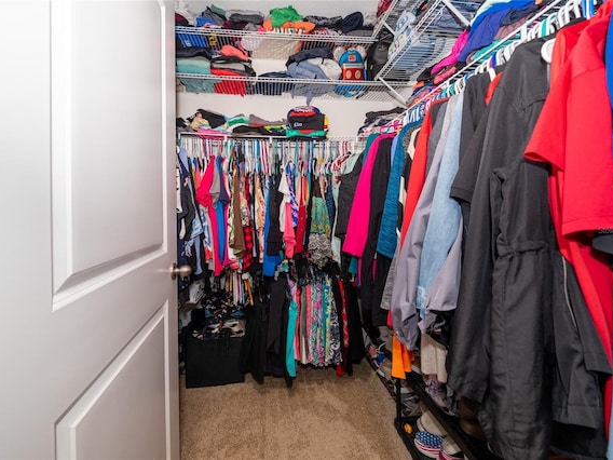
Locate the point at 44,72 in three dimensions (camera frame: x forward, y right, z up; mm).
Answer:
(351, -360, 215)

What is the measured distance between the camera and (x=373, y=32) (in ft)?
5.77

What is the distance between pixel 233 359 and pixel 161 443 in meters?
1.02

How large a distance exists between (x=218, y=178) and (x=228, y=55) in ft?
2.68

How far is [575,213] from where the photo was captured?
50cm

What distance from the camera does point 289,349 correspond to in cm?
173

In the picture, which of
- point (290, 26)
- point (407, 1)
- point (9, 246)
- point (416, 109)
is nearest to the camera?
point (9, 246)

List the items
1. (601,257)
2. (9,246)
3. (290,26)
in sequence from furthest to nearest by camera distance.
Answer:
(290,26) → (601,257) → (9,246)

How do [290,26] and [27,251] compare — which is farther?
[290,26]

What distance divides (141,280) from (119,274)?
0.12 m

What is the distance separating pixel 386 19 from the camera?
1605mm

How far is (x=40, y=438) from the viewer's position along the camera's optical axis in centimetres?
34

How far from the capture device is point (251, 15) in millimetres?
1714

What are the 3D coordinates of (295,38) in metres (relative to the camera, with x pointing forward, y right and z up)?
(1.75, -0.08, 1.24)

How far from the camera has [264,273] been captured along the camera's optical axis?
1.63m

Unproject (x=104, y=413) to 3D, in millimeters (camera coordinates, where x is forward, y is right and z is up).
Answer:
(488, -382, -344)

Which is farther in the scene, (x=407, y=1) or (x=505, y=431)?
(x=407, y=1)

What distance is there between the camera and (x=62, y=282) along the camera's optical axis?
0.38 meters

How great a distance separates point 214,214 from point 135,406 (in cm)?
110

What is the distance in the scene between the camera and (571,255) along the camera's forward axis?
55cm

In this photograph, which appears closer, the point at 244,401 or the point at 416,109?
the point at 416,109

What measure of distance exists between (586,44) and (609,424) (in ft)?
2.29

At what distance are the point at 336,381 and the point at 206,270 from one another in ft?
3.77
